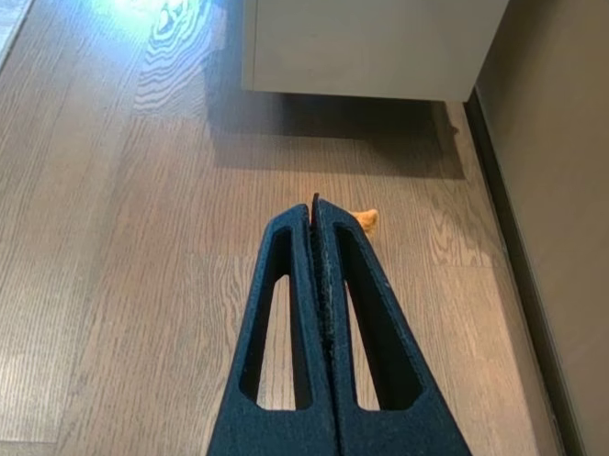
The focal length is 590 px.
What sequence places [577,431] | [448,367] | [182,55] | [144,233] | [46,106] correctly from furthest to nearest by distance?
[182,55] → [46,106] → [144,233] → [448,367] → [577,431]

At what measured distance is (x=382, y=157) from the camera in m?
1.080

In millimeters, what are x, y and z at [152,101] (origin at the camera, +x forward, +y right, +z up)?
(1099, -290, 239)

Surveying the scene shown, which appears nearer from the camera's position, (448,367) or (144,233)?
(448,367)

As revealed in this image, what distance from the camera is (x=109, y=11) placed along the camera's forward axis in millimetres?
1266

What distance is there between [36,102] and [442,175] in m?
0.751

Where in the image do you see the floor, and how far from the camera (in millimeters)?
(86,301), 821 millimeters

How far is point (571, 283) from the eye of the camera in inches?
30.93

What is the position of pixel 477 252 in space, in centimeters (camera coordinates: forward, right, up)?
(96.4, 27.2, -3.9)

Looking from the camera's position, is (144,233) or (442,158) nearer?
(144,233)

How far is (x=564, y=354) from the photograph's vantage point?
0.788 meters

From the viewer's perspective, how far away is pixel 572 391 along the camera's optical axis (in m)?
0.765

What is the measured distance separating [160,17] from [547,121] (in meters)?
0.832

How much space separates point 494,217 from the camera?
1.020 metres

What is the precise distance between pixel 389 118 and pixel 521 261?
15.22 inches

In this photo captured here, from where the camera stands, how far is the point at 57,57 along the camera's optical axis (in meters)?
1.148

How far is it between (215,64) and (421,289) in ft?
2.048

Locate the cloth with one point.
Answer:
(367, 217)

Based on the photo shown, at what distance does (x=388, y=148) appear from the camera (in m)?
1.100
